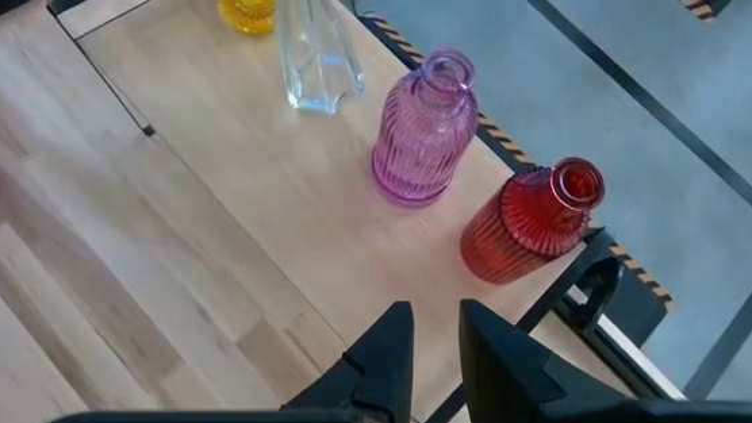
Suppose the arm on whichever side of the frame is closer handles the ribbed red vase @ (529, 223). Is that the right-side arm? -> Yes
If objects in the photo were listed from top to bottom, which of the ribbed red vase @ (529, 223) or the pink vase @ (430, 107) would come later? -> The ribbed red vase
